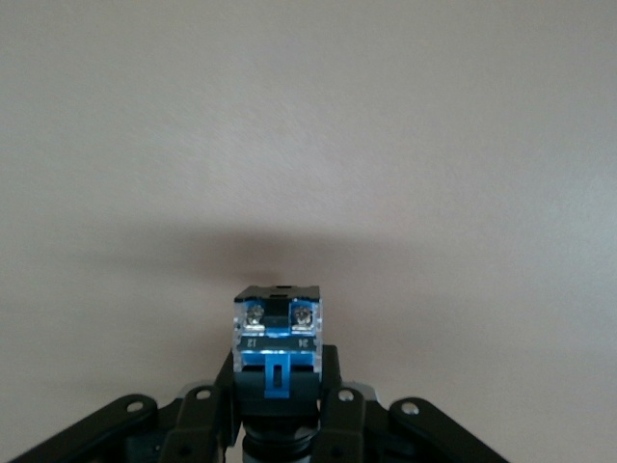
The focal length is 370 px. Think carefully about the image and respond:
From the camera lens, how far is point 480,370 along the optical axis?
0.822 ft

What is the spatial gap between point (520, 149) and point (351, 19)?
0.136 metres

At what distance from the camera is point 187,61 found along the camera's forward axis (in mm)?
218

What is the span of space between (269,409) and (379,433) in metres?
0.038

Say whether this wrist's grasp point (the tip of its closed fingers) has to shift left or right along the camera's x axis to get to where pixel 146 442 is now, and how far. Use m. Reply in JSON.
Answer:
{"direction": "left", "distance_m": 0.036}

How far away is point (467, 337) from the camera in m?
0.248

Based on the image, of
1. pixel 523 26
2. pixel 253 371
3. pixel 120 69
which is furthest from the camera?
pixel 523 26

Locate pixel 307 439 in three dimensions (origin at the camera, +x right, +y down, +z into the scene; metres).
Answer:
(-0.001, 0.070, 0.127)

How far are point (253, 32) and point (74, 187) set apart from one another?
0.140m

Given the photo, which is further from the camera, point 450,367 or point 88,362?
point 450,367

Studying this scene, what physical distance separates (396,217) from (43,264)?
215mm

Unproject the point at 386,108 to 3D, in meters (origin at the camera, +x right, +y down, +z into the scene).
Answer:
(0.047, -0.077, 0.232)

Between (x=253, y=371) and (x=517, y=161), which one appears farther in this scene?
(x=517, y=161)

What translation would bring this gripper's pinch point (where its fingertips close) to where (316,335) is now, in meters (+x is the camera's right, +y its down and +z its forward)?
(0.013, -0.025, -0.037)

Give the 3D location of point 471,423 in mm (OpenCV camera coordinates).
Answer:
(110, 131, 253)

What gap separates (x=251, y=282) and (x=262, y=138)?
8.8cm

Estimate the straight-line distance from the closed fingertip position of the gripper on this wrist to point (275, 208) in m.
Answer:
0.100

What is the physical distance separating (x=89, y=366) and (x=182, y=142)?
14.8cm

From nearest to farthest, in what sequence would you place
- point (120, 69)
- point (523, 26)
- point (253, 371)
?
point (253, 371), point (120, 69), point (523, 26)

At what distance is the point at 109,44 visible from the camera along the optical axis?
21.4cm

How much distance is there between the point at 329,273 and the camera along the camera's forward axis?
0.774ft

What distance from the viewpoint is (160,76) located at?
8.56 inches

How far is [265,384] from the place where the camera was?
0.124 meters

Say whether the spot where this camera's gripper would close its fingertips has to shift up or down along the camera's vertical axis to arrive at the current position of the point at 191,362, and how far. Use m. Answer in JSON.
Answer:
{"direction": "down", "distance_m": 0.021}

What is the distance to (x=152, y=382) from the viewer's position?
0.230 m

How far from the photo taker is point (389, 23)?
0.228 metres
